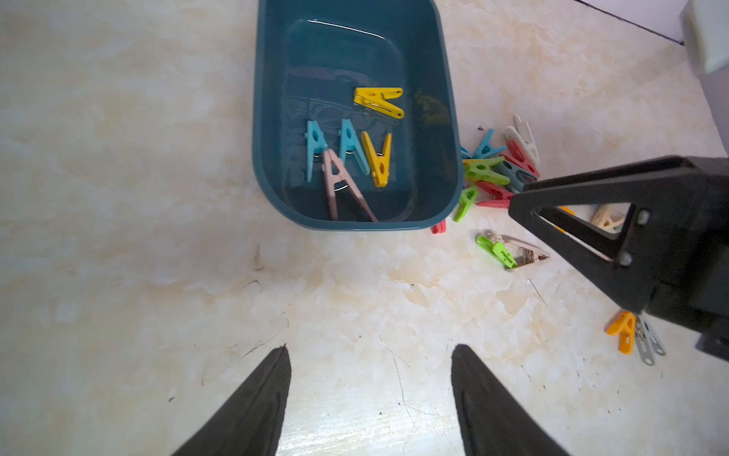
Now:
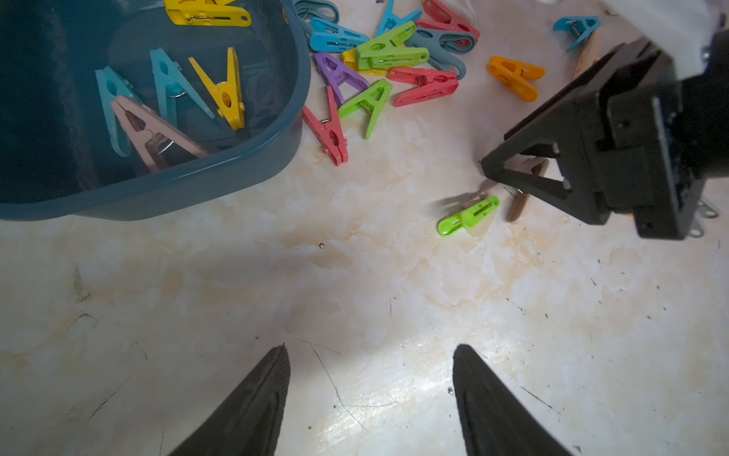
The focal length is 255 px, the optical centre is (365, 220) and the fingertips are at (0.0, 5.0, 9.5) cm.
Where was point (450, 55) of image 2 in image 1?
[520, 184]
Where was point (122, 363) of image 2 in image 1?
[272, 324]
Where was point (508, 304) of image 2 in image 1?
[522, 370]
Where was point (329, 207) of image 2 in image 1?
[423, 260]
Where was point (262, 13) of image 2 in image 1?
[410, 114]
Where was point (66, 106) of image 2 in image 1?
[282, 137]
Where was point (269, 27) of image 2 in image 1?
[414, 127]
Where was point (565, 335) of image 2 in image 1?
[553, 405]
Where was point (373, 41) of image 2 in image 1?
[478, 161]
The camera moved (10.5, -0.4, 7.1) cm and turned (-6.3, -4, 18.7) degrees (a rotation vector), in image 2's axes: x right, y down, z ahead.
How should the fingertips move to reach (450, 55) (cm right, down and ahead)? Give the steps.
In image 1: (520, 184)
Lens distortion: small
Corrected for the turn = (520, 184) rotated by (6.3, 4, -18.7) degrees = (525, 98)
Shift in x = 525 − 450 = 75 px
Pixels from centre = 525 − 365 = 160 px
Depth = (focal length × move right − pixels from centre × move ahead) ÷ shift = (255 × 10.5 − 160 × 7.1) ÷ 75 = (2677.5 − 1136) ÷ 75 = 1541.5 ÷ 75 = 20.6 cm
Right of the camera ≈ 6.8 cm
Down from the camera ≈ -12.6 cm
From the fingertips = (right, down, depth) − fingertips = (6.8, -12.6, 20.6) − (0.0, 5.0, 9.5) = (6.8, -17.6, 11.1) cm
If I closed now, would that point be between the fingertips? no
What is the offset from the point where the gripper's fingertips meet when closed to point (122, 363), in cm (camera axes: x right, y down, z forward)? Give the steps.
In image 1: (272, 324)
Lens distortion: small
Corrected for the turn = (272, 324) rotated by (6.3, 4, -18.7) degrees = (326, 311)
Shift in x = 326 − 122 = 204 px
Pixels from centre = 326 − 365 = -39 px
Depth = (focal length × move right − pixels from centre × move ahead) ÷ shift = (255 × 10.5 − (-39) × 7.1) ÷ 204 = (2677.5 − (-276.9)) ÷ 204 = 2954.4 ÷ 204 = 14.5 cm
Right of the camera ≈ -13.9 cm
Down from the camera ≈ 7.6 cm
From the fingertips = (right, down, depth) − fingertips = (-13.9, 7.6, 14.5) − (0.0, 5.0, 9.5) = (-13.9, 2.6, 5.0) cm
If I closed now, would that point be between the fingertips? no
